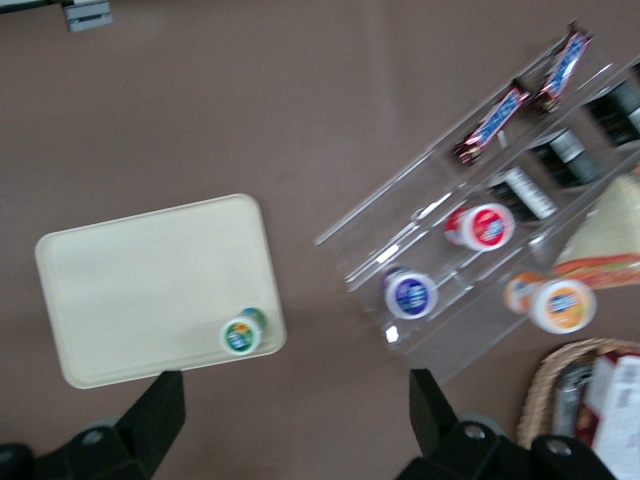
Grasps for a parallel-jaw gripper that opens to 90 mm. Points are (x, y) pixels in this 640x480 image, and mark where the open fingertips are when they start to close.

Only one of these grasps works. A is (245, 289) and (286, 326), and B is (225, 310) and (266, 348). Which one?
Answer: B

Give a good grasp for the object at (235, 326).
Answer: [[225, 315], [264, 345]]

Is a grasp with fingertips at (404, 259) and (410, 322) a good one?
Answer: Yes

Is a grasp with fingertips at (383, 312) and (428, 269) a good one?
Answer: Yes

